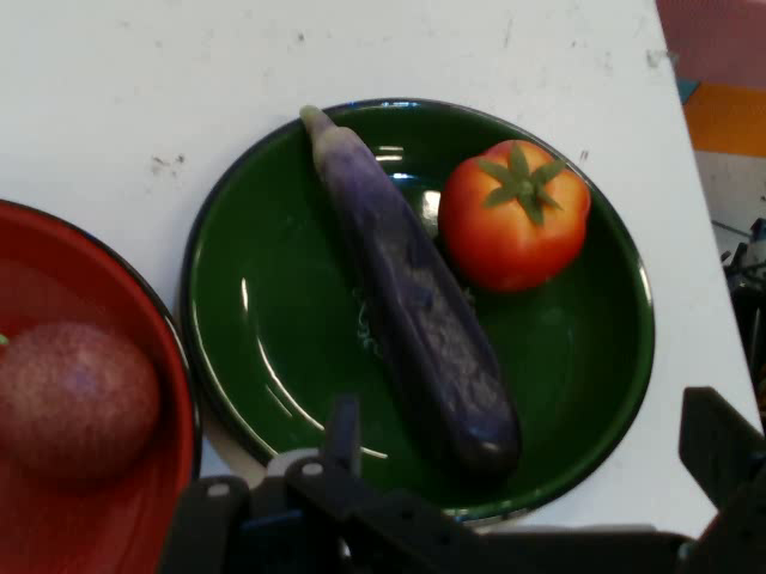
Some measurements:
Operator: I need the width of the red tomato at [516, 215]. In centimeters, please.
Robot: Roughly 7.3 cm
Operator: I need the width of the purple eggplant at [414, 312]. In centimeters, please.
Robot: Roughly 4.5 cm
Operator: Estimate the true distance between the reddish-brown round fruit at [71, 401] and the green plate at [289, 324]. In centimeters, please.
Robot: Roughly 11.2 cm
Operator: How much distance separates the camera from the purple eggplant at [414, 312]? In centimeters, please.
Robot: Roughly 33.1 cm
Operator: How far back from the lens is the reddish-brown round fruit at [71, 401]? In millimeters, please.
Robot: Roughly 274 mm
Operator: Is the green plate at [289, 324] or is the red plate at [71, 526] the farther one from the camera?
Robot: The green plate
